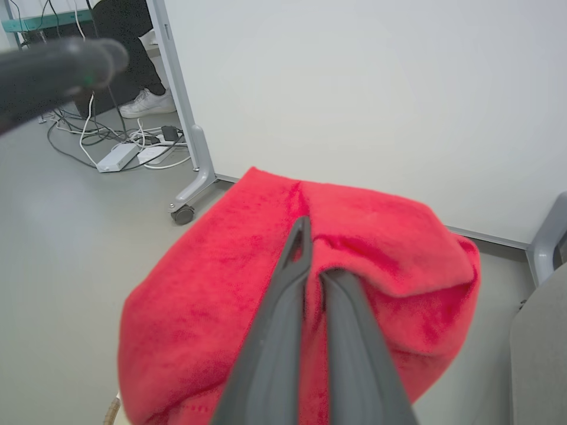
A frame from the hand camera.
Operator: The surface at <535, 77>: more than 200 millimeters from the lens or not? Answer yes or no.
Robot: Yes.
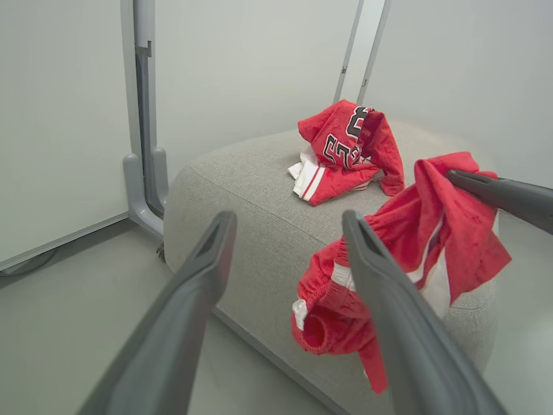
Operator: The surface at <496, 70>: more than 700 millimeters from the lens or not? Answer yes or no.
Robot: Yes.
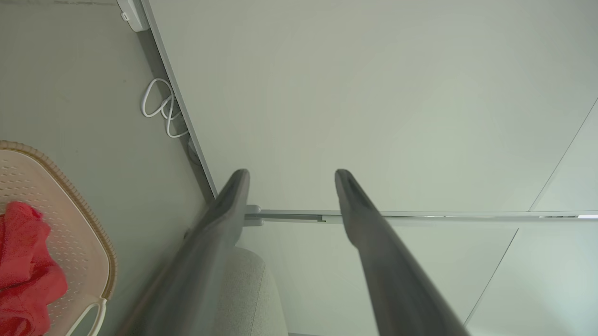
Operator: The surface at <156, 159>: more than 1300 millimeters from the lens or not? Answer yes or no.
Robot: No.
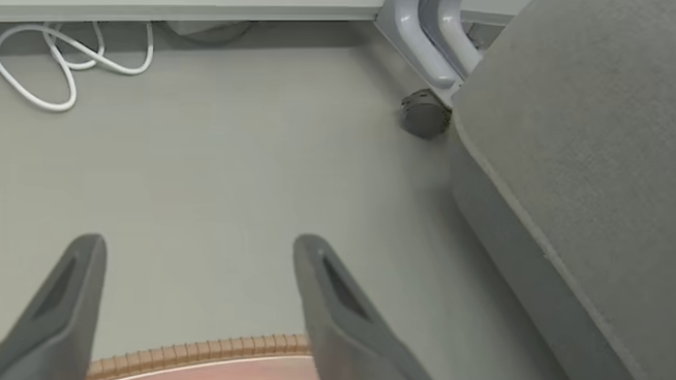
Operator: The surface at <368, 141>: more than 500 millimeters from the lens or not? Answer yes or no.
Robot: Yes.
